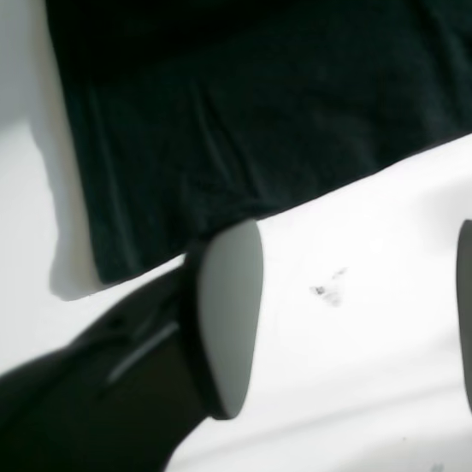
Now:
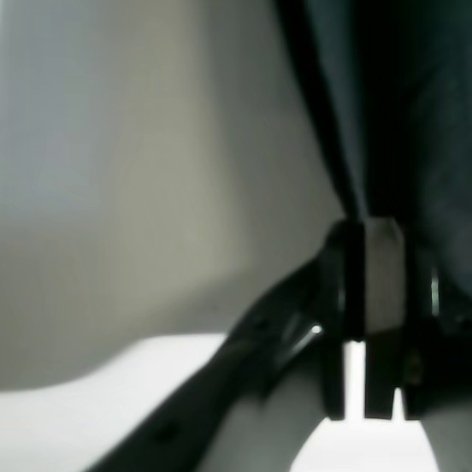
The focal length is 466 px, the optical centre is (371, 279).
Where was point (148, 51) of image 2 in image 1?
[65, 195]
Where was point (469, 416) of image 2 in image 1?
on the gripper
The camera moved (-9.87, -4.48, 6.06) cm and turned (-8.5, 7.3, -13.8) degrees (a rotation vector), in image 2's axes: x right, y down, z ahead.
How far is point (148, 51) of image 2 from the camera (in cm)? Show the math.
Same point in image 1: (65, 195)
Lens distortion: small
With the camera's turn undone = (65, 195) rotated by (8.5, -7.3, 13.8) degrees = (-4, 18)
Disparity in x = -4 - 148 = -152 px
Pixels from centre = -4 - 371 = -375 px
Depth = (focal length × move right - pixels from centre × move ahead) / disparity = (466 × (-9.87) - (-375) × 6.06) / (-152) = (-4599.42 - (-2272.5)) / (-152) = -2326.92 / (-152) = 15.3 cm
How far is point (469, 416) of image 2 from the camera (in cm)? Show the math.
Same point in image 1: it moves with the camera, so can't triangulate
Depth by eye ≈ 7.6 cm
